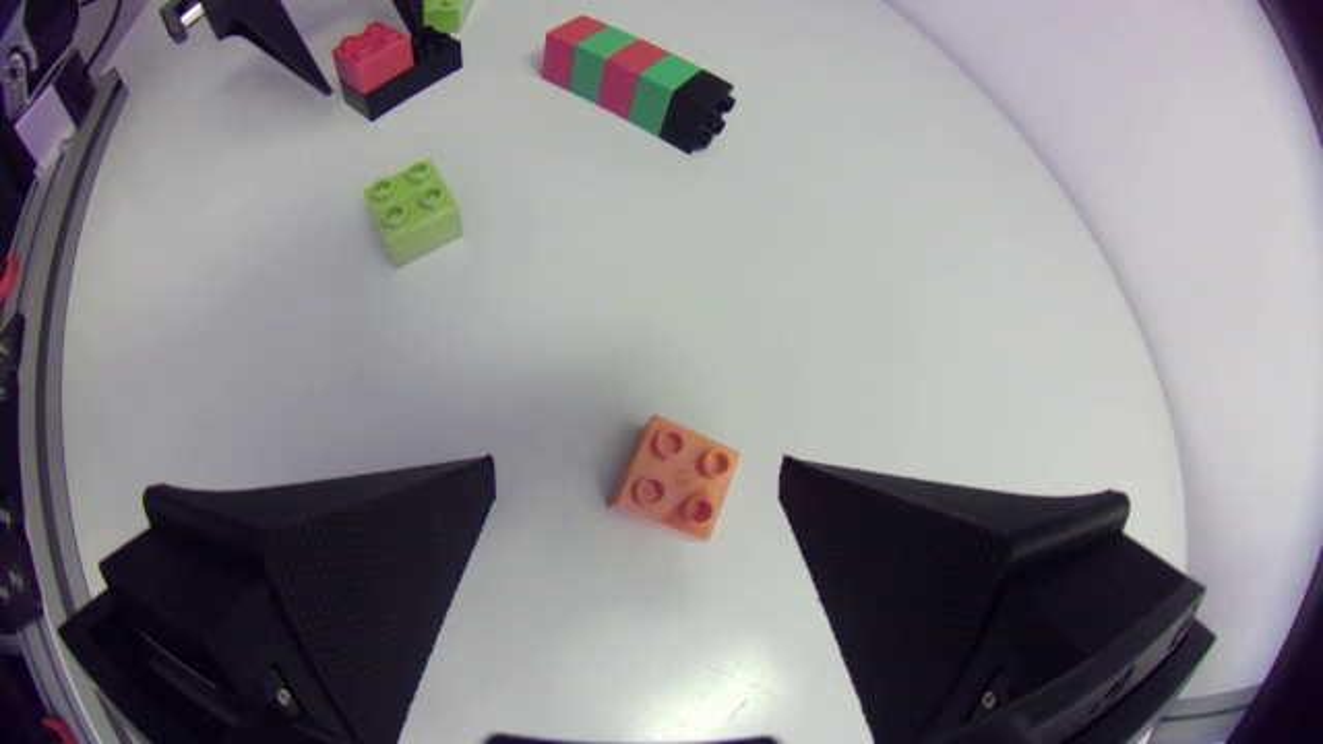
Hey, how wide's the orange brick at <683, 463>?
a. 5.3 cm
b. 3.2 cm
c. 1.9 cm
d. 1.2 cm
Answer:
b. 3.2 cm
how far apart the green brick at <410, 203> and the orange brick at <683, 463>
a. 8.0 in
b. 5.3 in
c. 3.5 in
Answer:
b. 5.3 in
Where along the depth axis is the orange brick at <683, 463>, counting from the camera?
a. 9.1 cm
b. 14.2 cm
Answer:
b. 14.2 cm
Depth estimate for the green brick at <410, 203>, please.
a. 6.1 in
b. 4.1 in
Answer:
a. 6.1 in
